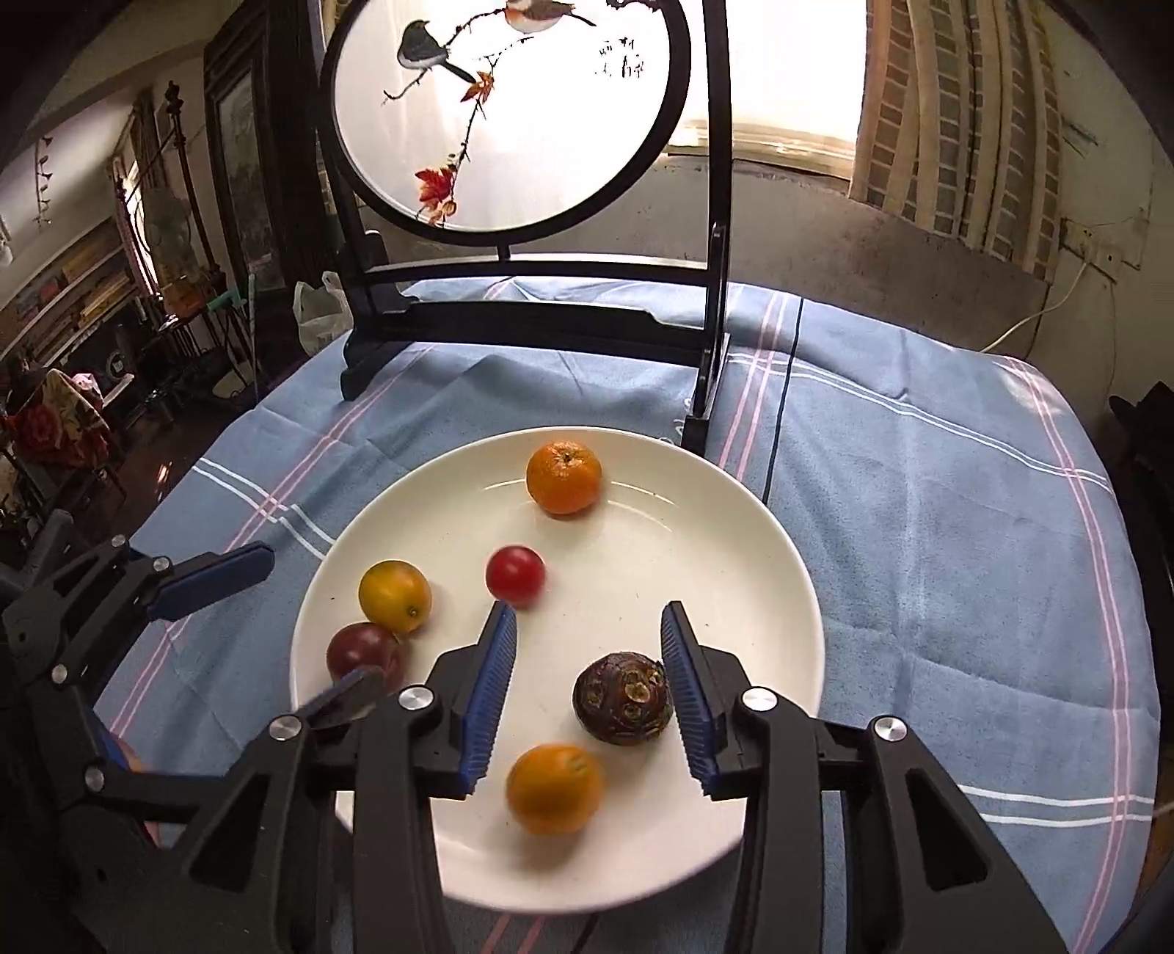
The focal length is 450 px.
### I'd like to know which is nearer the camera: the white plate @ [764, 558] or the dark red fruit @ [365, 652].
The dark red fruit

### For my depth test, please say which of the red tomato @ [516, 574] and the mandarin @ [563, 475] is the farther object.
The mandarin

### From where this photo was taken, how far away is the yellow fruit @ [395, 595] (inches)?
~7.8 inches

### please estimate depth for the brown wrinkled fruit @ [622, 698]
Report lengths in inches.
~6.6 inches

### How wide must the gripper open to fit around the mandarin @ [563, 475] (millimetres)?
~45 millimetres

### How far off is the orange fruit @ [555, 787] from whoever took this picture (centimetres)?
~12.8 centimetres

